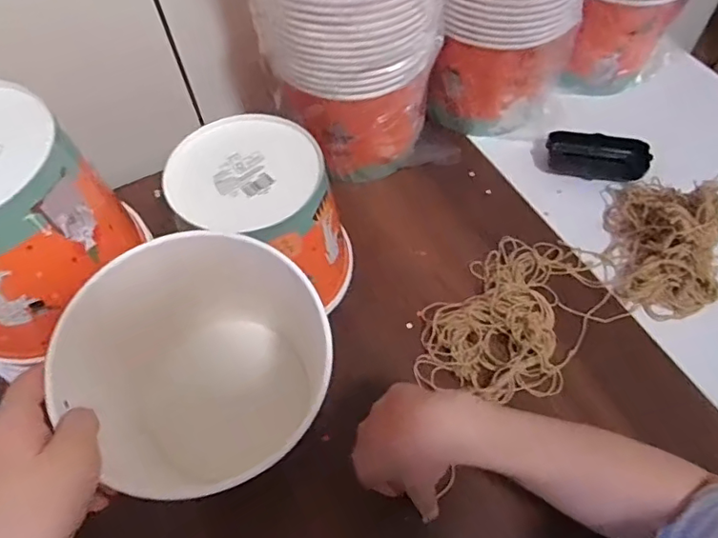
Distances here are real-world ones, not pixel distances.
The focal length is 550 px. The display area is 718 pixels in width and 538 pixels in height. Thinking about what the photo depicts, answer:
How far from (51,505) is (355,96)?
15.29 inches

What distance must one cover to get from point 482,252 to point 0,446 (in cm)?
44.1

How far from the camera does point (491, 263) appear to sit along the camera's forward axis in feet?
1.82

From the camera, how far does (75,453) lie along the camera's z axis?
0.943ft

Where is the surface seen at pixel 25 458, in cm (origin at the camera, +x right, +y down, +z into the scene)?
(-16.3, 9.3, 27.0)

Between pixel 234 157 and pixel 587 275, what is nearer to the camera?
pixel 234 157

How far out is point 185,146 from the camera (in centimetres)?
46.8

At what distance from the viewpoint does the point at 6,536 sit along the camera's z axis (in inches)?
9.97

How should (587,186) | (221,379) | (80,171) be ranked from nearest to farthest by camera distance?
(80,171)
(221,379)
(587,186)

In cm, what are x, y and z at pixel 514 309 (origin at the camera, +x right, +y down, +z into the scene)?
(14.6, 3.9, 50.9)

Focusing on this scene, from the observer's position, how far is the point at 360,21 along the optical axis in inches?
17.10

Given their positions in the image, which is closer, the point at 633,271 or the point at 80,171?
the point at 80,171

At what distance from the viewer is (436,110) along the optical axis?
0.66m

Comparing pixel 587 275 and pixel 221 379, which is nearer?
pixel 221 379

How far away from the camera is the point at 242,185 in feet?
1.50

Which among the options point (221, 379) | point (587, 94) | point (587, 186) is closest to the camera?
point (221, 379)

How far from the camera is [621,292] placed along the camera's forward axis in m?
0.54

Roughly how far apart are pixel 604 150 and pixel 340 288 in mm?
345

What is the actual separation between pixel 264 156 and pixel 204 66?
187 mm

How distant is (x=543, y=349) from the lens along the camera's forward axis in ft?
1.63

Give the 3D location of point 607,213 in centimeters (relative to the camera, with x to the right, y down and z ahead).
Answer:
(27.3, -6.0, 59.6)

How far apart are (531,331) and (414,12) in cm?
29.5

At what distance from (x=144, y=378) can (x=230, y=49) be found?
34.6cm
